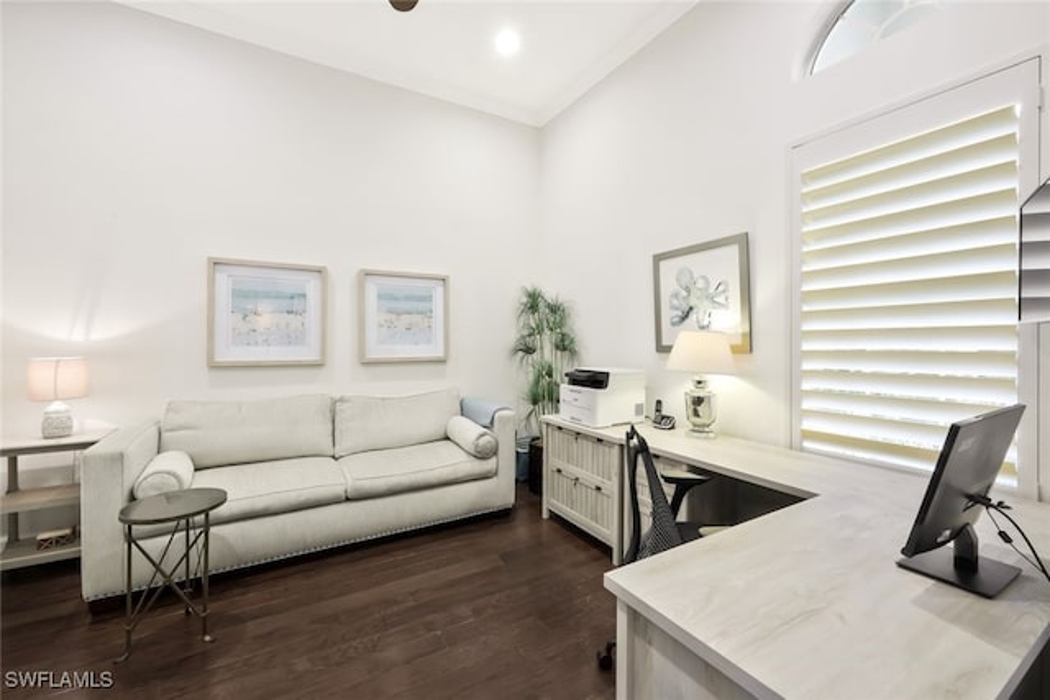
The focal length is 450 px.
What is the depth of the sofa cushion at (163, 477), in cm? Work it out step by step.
Edges: (134, 483), (195, 470)
Actual size: about 30.7 cm
Apparent size = sqrt((195 - 134)^2 + (483 - 470)^2) = 62 px
Depth = focal length * actual size / apparent size = 450 * 30.7 / 62 = 222.8 cm
